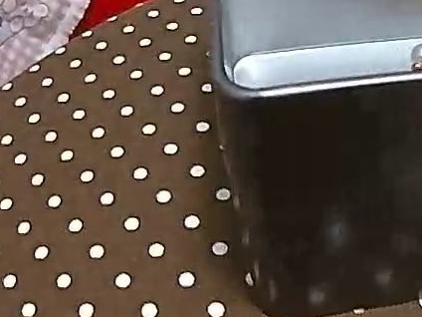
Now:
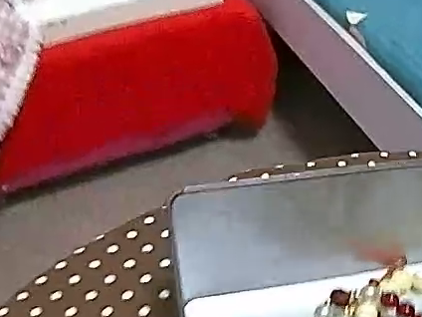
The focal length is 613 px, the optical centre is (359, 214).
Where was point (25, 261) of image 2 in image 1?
hidden
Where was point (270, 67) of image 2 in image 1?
out of view
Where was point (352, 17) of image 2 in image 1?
out of view
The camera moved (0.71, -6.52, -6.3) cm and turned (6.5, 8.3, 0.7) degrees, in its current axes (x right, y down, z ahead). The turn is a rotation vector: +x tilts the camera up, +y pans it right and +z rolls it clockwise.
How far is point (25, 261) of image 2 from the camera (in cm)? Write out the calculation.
In image 1: hidden, so can't triangulate
Depth: about 106.8 cm
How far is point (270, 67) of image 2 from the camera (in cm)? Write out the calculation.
In image 1: out of view, so can't triangulate
Depth: about 128.0 cm
